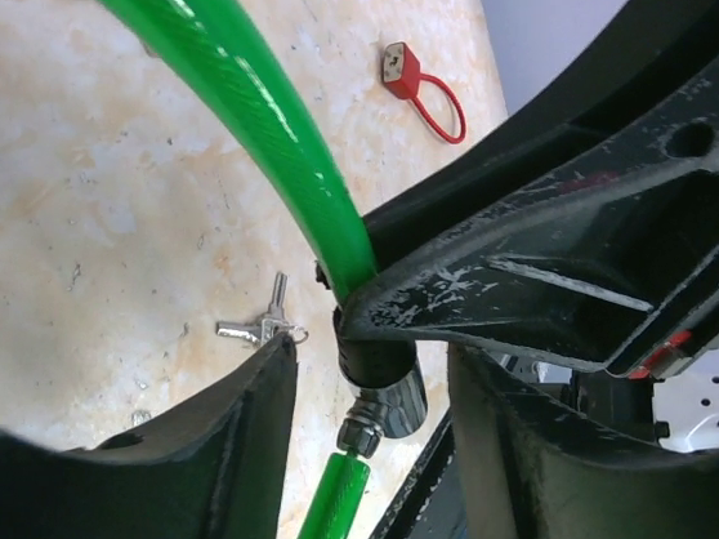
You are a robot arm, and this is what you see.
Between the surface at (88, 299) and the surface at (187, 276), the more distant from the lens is the surface at (187, 276).
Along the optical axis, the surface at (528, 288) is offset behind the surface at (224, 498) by 4.7 cm.
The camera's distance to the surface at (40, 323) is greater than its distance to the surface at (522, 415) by 9.9 cm.
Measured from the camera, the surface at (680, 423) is 39.6 cm away.
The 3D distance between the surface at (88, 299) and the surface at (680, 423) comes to 43.2 cm.
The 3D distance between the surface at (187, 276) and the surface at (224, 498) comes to 17.3 cm.
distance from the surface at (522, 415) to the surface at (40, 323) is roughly 17.5 cm
